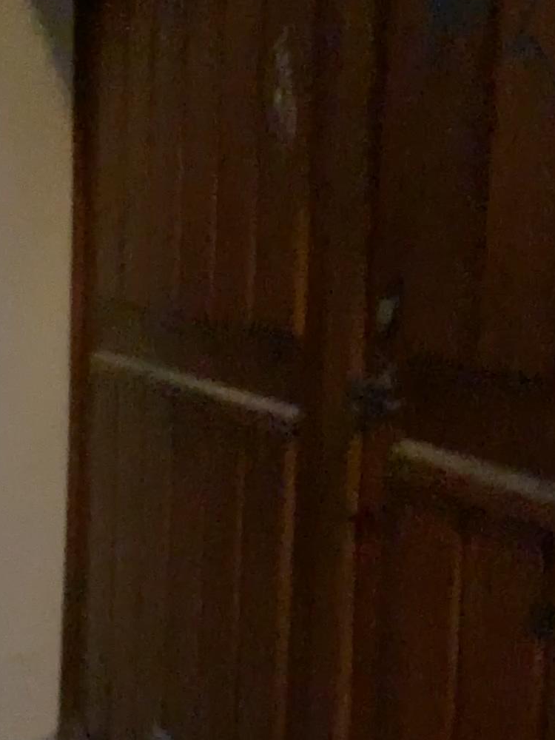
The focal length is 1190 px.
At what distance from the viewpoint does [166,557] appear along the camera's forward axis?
2.17 metres

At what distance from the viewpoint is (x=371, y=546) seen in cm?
151

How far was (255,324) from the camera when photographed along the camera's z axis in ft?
6.07

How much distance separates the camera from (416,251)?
4.71ft

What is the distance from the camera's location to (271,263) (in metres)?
1.79

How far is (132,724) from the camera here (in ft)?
7.67

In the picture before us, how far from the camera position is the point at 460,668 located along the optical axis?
135 cm

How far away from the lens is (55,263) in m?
2.58

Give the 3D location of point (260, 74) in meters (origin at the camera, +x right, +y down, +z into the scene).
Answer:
(-0.02, -0.45, 1.80)

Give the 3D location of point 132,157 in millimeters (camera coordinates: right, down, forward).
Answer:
(-276, -406, 2297)

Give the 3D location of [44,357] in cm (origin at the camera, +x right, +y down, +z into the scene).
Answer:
(-50, -3, 259)

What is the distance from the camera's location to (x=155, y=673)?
224cm

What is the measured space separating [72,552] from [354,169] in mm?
1449
